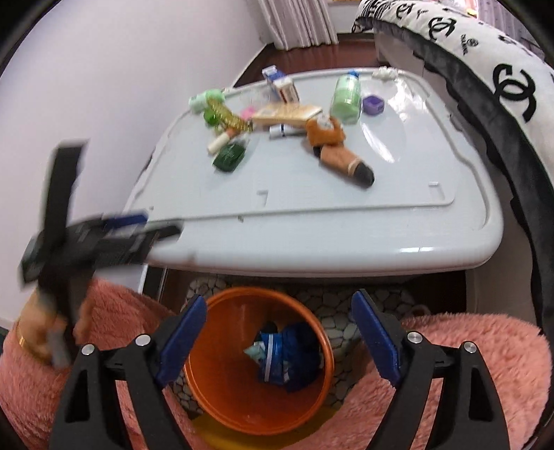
1. Work out how far the spot at 119,326 is from the spot at 283,372. Use mm. A rough figure will do.
344
2. Which of the spot at 363,181 and the spot at 247,331 is the camera farther from?
spot at 247,331
3. Camera distance of the spot at 186,220? Use mm. A rough figure will do.
307
4. How far does the spot at 363,181 sit from the spot at 320,186? Use mm. A rough figure will do.
54
5. Are the camera and the spot at 320,186 more than 500 millimeters apart? True or false?
false
6. From the camera's point of view, is the spot at 119,326 or the spot at 195,330 farther away?
spot at 119,326
7. What is the distance between the camera and the spot at 283,372? Use mm. A rough figure will do.
391
